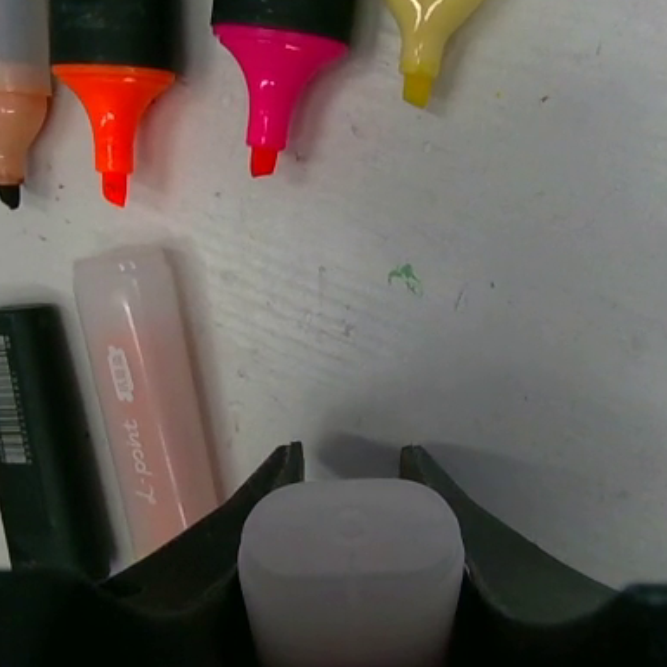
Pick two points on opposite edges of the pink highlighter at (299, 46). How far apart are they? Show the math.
Real span ≈ 2.4 cm
Edges: (218, 36), (346, 52)
Span in pixels = sqrt((346 - 218)^2 + (52 - 36)^2) = 129 px
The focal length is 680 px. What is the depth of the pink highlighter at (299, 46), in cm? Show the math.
Depth = focal length * real span / span in pixels = 680 * 2.4 / 129 = 12.7 cm
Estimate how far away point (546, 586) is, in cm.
7.3
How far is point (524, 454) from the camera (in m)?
0.14
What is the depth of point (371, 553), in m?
0.08
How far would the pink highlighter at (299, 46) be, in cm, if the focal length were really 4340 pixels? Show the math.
Depth = focal length * real span / span in pixels = 4340 * 2.4 / 129 = 80.7 cm
